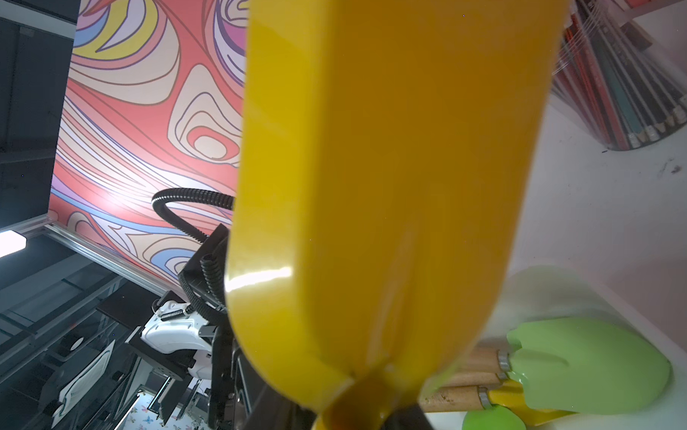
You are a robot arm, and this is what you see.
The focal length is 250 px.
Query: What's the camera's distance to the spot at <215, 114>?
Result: Roughly 60.4 cm from the viewpoint.
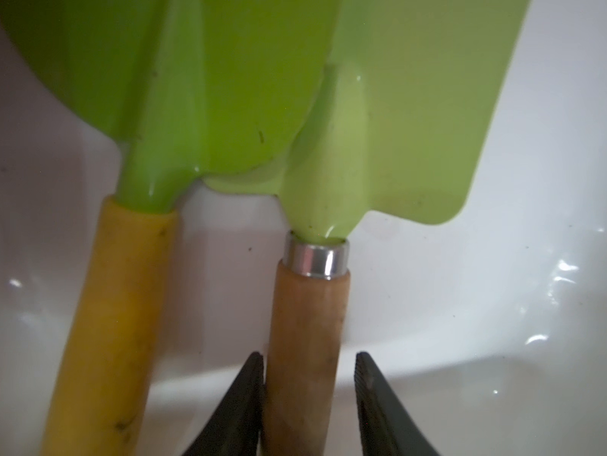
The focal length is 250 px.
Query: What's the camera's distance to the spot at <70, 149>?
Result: Roughly 6.7 cm from the viewpoint.
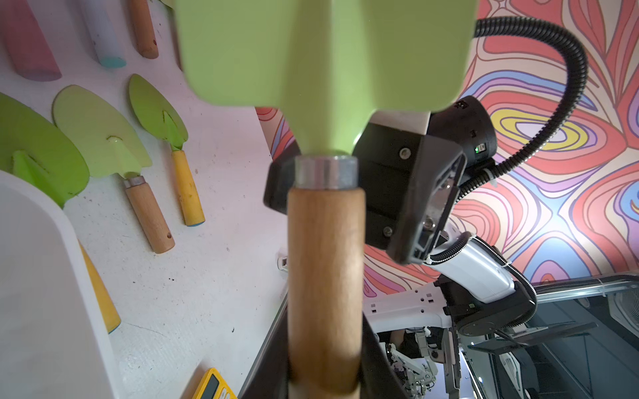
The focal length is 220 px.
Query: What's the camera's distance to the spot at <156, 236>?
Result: Roughly 25.7 cm from the viewpoint.
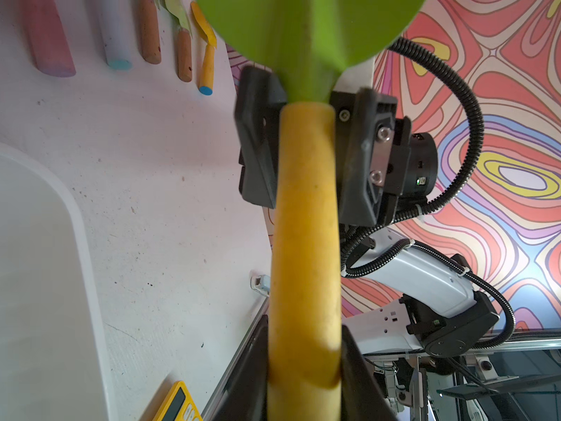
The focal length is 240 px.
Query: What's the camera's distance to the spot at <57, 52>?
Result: Roughly 23.1 cm from the viewpoint.
